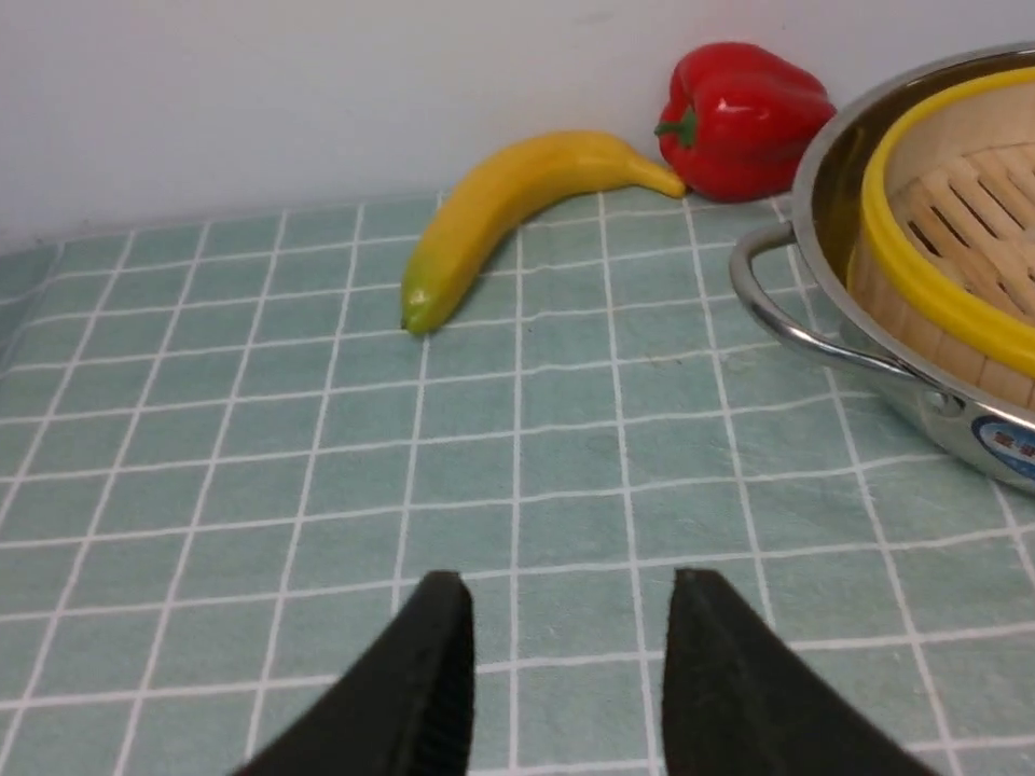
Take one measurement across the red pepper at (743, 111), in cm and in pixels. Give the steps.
Physical size ≈ 7.8 cm
Endpoints: (700, 194), (773, 54)
Apparent size = √((773 - 700)² + (194 - 54)²) = 158 px
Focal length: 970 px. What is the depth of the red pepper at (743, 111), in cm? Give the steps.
Depth = focal length · physical size / apparent size = 970 · 7.8 / 158 = 47.9 cm
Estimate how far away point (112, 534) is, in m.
0.419
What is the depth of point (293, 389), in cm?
47.0
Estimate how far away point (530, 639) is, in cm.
35.7
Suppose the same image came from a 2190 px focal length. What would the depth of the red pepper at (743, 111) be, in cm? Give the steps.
Depth = focal length · physical size / apparent size = 2190 · 7.8 / 158 = 108.1 cm
